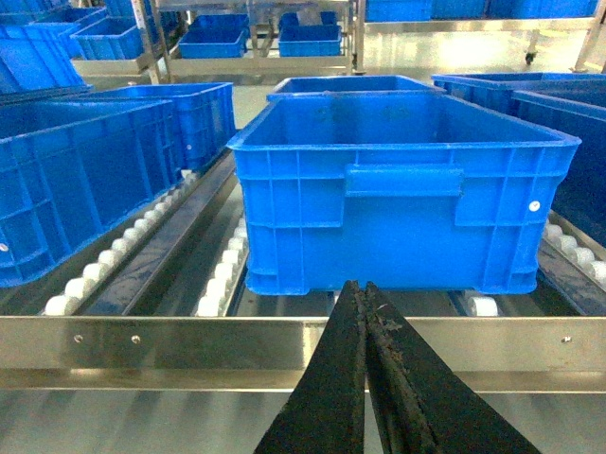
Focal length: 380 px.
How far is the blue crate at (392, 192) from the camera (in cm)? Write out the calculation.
Physical size ≈ 29.2 cm
Edges: (244, 193), (554, 192)
Size in pixels = √((554 − 244)² + (193 − 192)²) = 310 px
Distance from the camera = focal length × physical size ÷ size in pixels = 380 × 29.2 ÷ 310 = 35.8 cm
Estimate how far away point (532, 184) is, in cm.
34.5
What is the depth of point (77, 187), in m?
0.499
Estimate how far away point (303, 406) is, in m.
0.068
